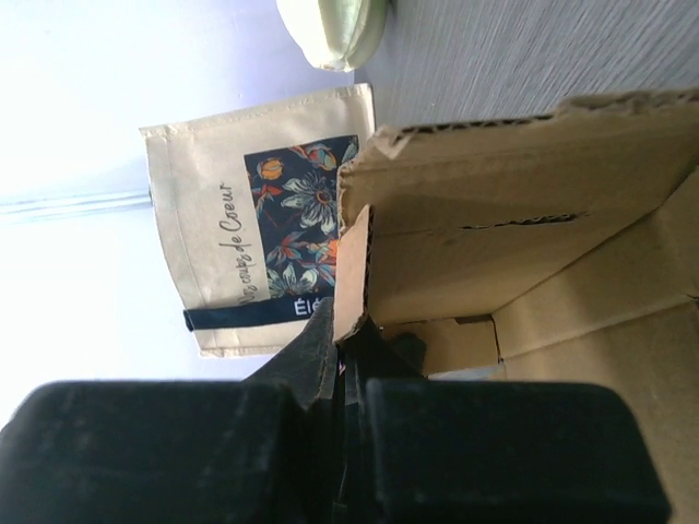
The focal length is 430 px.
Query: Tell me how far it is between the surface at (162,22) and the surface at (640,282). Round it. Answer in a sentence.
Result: They're about 57 cm apart.
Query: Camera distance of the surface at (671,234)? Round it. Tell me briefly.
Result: About 10 cm from the camera.
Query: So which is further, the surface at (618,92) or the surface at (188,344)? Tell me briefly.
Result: The surface at (188,344).
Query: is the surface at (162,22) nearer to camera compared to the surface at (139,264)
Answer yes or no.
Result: Yes.
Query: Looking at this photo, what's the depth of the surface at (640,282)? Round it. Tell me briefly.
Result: 12 cm or so.
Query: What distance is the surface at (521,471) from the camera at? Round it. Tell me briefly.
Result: Maybe 3 cm.
